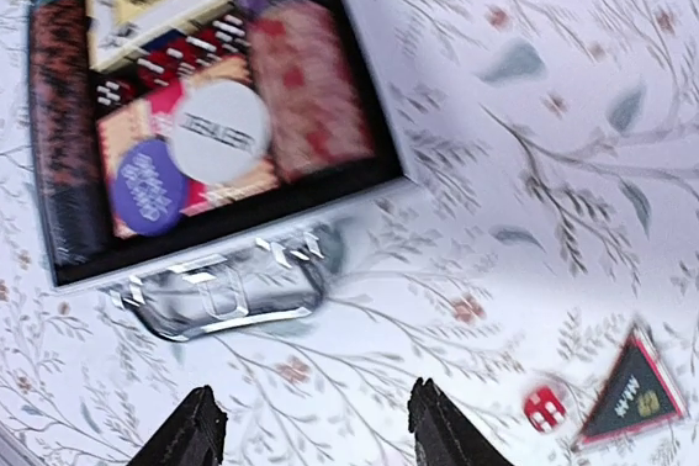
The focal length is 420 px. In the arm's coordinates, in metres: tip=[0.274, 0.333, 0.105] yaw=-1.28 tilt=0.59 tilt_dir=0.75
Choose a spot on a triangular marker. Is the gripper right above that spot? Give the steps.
Triangular marker: pixel (641, 400)
Going straight down, the gripper lands at: (373, 320)
Gap right in the image ≈ 0.136 m
Gap up in the image ≈ -0.048 m
Image right, in the arm's axes = (cos(yaw), sin(yaw)) = (cos(-1.28), sin(-1.28)) = (0.287, -0.958)
Image up, in the arm's axes = (-sin(yaw), cos(yaw)) = (0.958, 0.287)
Move = gap right * image right + gap up * image up = 0.136 * (0.287, -0.958) + (-0.048) * (0.958, 0.287) = (-0.007, -0.144) m
Target = tip + move = (0.274, 0.333) + (-0.007, -0.144) = (0.267, 0.189) m
Length of the move = sqrt((-0.007)^2 + (-0.144)^2) = 0.144 m
Lined up (within 0.02 m)? 0.144 >= 0.02, so no
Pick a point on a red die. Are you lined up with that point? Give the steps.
Red die: pixel (545, 412)
Going straight down, the gripper lands at: (373, 320)
Gap right in the image ≈ 0.084 m
Gap up in the image ≈ -0.049 m
Image right, in the arm's axes = (cos(yaw), sin(yaw)) = (cos(-1.28), sin(-1.28)) = (0.287, -0.958)
Image up, in the arm's axes = (-sin(yaw), cos(yaw)) = (0.958, 0.287)
Move = gap right * image right + gap up * image up = 0.084 * (0.287, -0.958) + (-0.049) * (0.958, 0.287) = (-0.023, -0.095) m
Target = tip + move = (0.274, 0.333) + (-0.023, -0.095) = (0.251, 0.238) m
Length of the move = sqrt((-0.023)^2 + (-0.095)^2) = 0.098 m
Lined up (within 0.02 m)? 0.098 >= 0.02, so no
